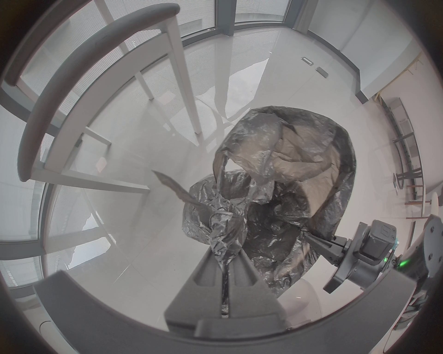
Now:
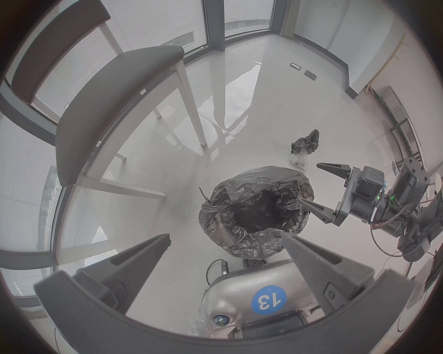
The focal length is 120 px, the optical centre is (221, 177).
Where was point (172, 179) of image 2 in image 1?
[158, 170]
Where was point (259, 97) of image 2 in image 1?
[267, 87]
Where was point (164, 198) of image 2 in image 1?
[148, 192]
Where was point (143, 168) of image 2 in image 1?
[128, 155]
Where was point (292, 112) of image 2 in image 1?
[302, 107]
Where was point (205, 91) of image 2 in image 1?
[207, 74]
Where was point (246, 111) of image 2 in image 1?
[251, 100]
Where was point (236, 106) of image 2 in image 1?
[241, 93]
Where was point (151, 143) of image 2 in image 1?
[140, 127]
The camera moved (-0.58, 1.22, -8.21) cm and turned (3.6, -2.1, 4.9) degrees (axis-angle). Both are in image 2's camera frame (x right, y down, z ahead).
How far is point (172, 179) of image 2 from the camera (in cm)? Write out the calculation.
Match in image 1: (158, 170)
Lens distortion: too large to triangulate
Depth ≈ 55.7 cm
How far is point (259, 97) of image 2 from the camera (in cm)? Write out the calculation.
Match in image 1: (267, 87)
Lens distortion: too large to triangulate
Depth ≈ 66.2 cm
